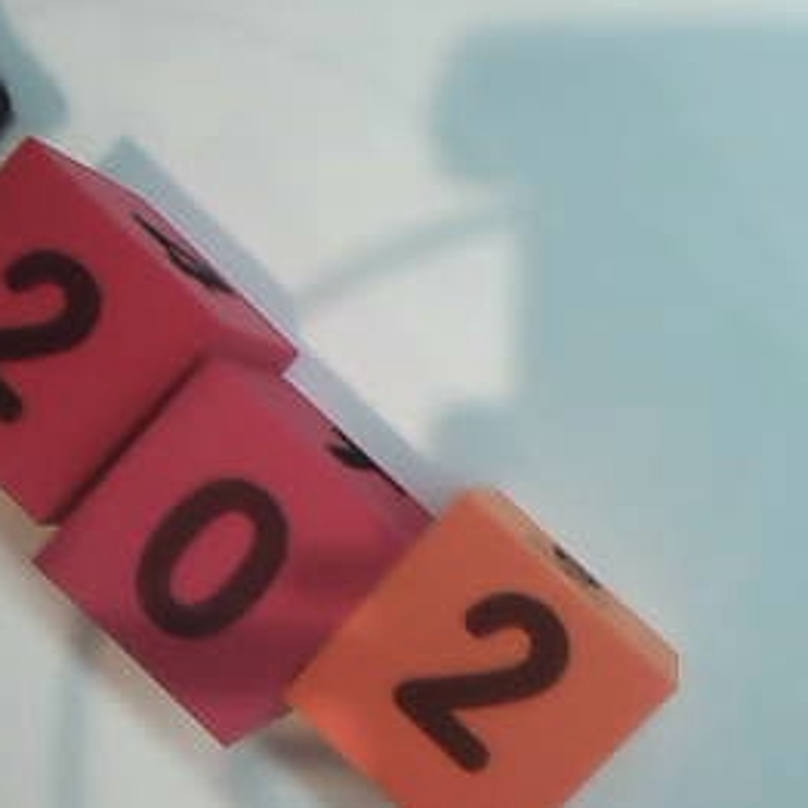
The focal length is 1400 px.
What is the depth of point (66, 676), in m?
0.307
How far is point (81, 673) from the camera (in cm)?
30.7
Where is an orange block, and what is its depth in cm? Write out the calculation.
Location: (488, 676)
Opposite edges: (381, 584), (588, 777)
Size in pixels = sqrt((588 - 381)**2 + (777 - 584)**2) = 283 px
Actual size ~ 4.9 cm
Depth = focal length * actual size / size in pixels = 1400 * 4.9 / 283 = 24.2 cm
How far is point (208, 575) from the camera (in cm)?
24.9
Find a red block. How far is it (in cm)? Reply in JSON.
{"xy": [57, 313], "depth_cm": 25.3}
